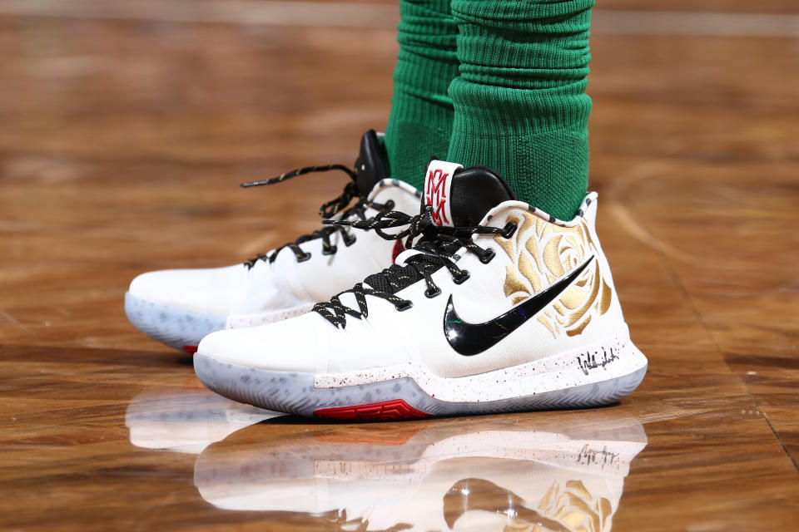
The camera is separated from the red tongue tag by ninety-five centimetres.
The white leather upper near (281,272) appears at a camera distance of one hundred eight centimetres.
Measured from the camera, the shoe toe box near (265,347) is ninety-two centimetres away.
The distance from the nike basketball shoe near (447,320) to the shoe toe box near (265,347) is twelve centimetres.
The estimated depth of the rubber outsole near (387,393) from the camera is ninety-two centimetres.
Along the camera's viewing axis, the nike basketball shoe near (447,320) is ninety-three centimetres out.
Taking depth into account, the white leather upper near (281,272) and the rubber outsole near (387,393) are nineteen centimetres apart.
